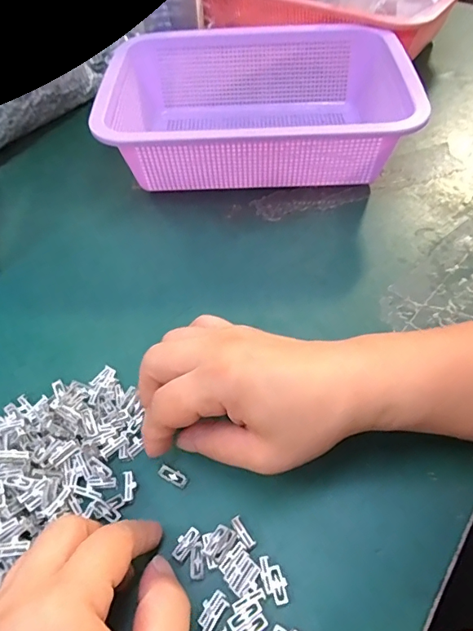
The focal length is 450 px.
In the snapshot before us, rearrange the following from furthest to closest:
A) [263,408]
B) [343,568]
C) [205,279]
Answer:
[205,279]
[343,568]
[263,408]

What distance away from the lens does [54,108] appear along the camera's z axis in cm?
47.0

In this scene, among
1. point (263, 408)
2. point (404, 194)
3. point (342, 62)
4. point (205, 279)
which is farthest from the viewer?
point (342, 62)

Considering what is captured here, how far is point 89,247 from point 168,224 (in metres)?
0.068

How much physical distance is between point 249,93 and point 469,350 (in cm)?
36.8

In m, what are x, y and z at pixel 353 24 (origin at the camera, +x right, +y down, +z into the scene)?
(0.114, -0.284, 0.441)

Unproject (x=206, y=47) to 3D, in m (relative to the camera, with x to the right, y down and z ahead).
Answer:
(-0.030, -0.269, 0.455)

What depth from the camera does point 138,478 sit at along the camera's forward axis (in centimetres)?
25.4

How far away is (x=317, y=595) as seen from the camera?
0.219 metres

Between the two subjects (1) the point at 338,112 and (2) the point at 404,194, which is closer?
(2) the point at 404,194

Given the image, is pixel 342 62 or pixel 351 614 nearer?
pixel 351 614

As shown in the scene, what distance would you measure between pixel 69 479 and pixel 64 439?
23 mm

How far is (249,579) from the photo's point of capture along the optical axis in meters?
0.218

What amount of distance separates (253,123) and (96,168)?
0.176m

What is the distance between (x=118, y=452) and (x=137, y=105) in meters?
0.333

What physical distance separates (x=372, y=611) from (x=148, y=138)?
0.336 m

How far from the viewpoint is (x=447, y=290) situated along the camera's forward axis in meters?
0.329

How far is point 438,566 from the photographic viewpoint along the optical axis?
22.3cm

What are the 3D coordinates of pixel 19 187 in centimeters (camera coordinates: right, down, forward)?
(-20.2, -11.8, 42.0)

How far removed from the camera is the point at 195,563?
225mm

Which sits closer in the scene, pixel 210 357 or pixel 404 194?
pixel 210 357

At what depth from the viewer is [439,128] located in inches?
18.00

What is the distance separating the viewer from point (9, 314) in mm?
335
